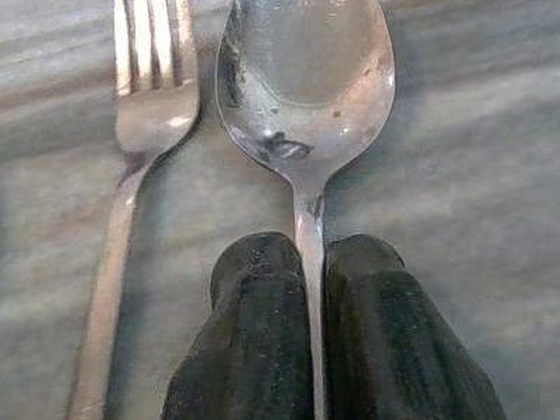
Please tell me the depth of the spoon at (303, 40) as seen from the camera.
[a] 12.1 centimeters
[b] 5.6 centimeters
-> a
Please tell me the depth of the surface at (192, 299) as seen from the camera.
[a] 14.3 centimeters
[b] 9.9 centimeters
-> b
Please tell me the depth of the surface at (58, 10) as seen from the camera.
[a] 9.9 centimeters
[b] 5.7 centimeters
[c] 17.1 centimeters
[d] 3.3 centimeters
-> c
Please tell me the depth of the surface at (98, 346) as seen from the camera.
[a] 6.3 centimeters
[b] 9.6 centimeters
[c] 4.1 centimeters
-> b
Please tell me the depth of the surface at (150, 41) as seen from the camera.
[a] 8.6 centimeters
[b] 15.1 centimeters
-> b
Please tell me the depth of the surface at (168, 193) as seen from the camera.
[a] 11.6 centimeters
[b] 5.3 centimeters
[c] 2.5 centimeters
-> a
